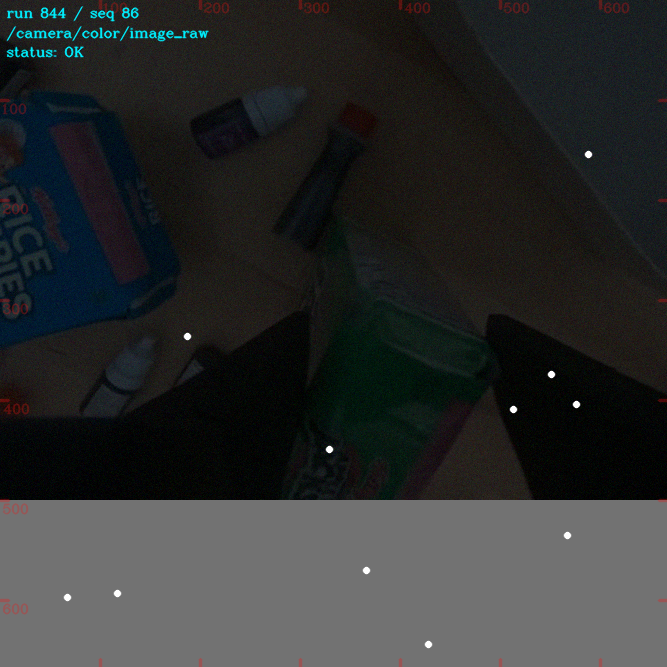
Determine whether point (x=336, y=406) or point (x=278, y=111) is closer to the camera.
I'd say point (x=336, y=406).
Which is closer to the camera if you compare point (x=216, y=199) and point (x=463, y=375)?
Point (x=463, y=375) is closer.
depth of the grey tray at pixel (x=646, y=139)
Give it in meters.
I'd estimate 0.199 metres.
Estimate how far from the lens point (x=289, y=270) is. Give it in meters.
Close to 0.216 metres.
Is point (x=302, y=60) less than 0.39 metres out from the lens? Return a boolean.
True
